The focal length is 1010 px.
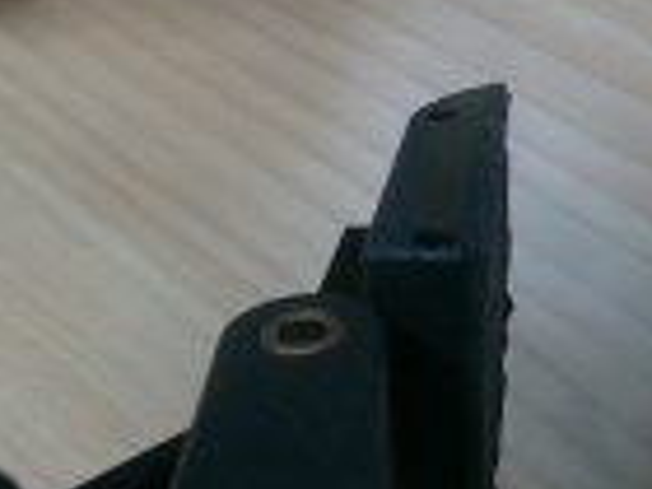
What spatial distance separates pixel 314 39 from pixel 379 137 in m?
0.022

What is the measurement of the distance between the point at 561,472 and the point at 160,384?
5.3 cm

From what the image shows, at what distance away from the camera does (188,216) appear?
0.153 metres

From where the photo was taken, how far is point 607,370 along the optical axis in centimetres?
13.2

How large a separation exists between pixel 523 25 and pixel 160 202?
63 millimetres

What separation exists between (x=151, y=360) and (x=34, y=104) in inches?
1.92

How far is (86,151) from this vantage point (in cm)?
16.0

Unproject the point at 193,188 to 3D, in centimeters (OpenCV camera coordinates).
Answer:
(-1.9, -0.9, 15.5)

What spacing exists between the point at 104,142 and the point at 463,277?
97 mm

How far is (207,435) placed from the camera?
2.61 inches

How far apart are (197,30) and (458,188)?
96 millimetres

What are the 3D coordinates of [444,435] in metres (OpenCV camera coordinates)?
(0.010, 0.015, 0.081)

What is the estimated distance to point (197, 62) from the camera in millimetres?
166

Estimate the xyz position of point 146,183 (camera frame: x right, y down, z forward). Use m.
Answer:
(-0.025, -0.009, 0.156)

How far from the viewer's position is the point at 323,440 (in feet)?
0.212

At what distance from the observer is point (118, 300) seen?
148 mm

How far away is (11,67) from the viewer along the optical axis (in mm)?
170

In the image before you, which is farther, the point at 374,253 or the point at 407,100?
the point at 407,100

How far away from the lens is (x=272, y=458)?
6.4 centimetres
